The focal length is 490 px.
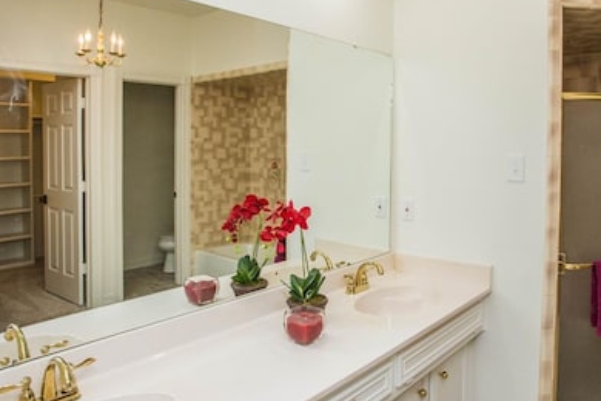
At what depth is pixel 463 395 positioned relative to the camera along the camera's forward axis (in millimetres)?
2315

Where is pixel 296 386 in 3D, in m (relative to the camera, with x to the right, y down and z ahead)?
(0.00, 0.50, 1.36)

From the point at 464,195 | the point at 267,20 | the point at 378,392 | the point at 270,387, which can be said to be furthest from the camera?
the point at 464,195

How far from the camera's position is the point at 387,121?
257 cm

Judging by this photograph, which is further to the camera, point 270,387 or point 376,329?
point 376,329

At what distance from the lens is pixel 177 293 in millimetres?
1736

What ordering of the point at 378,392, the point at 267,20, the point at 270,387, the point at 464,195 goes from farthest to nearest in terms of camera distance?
the point at 464,195, the point at 267,20, the point at 378,392, the point at 270,387

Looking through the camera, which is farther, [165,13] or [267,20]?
[267,20]

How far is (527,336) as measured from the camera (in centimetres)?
220

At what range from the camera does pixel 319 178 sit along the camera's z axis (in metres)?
2.30

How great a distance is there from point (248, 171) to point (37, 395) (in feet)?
3.21

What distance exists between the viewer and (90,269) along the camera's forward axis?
154 cm

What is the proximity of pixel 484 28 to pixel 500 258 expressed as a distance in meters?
1.09

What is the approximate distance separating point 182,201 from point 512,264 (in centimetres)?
149

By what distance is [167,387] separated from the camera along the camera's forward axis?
1.38m

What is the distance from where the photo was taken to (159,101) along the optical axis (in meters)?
1.66

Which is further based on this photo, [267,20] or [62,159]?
[267,20]

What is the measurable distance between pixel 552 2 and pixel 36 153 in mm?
2036

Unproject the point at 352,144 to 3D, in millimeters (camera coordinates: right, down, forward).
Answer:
(270, -291, 2471)

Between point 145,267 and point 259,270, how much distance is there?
1.40 ft

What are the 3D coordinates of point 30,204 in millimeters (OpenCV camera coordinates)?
(-715, 5, 1376)

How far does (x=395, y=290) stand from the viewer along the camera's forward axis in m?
2.30

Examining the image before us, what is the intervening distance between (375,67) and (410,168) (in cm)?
57
